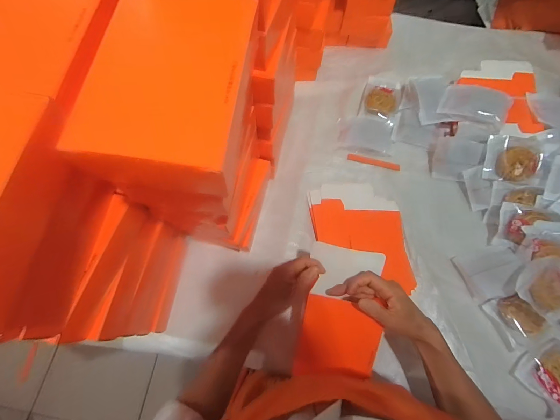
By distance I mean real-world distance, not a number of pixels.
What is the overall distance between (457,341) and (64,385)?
1420 millimetres

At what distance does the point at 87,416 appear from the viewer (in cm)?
112.0

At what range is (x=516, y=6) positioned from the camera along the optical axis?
33.31 inches

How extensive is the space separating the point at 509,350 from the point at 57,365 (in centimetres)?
149.8

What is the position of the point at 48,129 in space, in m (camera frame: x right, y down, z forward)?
(-0.173, -0.061, 0.206)

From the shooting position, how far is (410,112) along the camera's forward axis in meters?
0.65

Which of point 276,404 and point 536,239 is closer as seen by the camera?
point 276,404

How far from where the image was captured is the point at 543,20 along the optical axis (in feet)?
2.66

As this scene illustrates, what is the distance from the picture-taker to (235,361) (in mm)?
388

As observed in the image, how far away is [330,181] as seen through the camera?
613 millimetres

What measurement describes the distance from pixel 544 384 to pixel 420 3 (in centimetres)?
222.6

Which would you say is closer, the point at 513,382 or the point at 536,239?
the point at 513,382

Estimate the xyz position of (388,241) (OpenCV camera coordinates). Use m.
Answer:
(0.215, 0.063, 0.547)

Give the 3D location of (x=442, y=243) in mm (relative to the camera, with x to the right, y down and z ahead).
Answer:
(332, 68, 564)

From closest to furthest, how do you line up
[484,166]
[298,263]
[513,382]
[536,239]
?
1. [298,263]
2. [513,382]
3. [536,239]
4. [484,166]

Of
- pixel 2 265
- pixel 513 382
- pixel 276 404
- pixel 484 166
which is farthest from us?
pixel 484 166

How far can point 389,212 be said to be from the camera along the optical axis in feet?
1.85

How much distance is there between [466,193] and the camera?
0.59 metres

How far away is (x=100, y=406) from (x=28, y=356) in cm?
34.7

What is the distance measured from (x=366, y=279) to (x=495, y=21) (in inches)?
41.89

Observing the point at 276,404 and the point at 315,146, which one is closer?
the point at 276,404

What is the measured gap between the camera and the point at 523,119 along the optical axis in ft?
2.03

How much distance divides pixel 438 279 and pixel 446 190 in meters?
0.20
